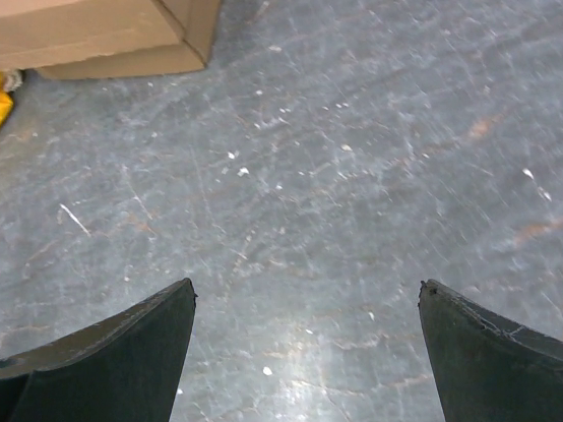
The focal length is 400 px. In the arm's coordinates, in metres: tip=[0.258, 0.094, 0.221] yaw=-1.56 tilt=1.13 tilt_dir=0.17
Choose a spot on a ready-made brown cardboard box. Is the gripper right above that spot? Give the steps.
Ready-made brown cardboard box: pixel (73, 40)
Going straight down, the gripper lands at: (385, 314)
Error right in the picture ~ -0.300 m
Error up in the picture ~ 0.284 m
Picture right, in the arm's axes = (cos(yaw), sin(yaw)) = (cos(-1.56), sin(-1.56)) = (0.011, -1.000)
Picture up, in the arm's axes = (-sin(yaw), cos(yaw)) = (1.000, 0.011)
Move = error right * picture right + error up * picture up = -0.300 * (0.011, -1.000) + 0.284 * (1.000, 0.011) = (0.281, 0.303) m
New position = tip + move = (0.258, 0.094) + (0.281, 0.303) = (0.539, 0.397) m
Length of the move = sqrt(0.281**2 + 0.303**2) = 0.413 m
Lined up (within 0.02 m)? 0.413 >= 0.02, so no
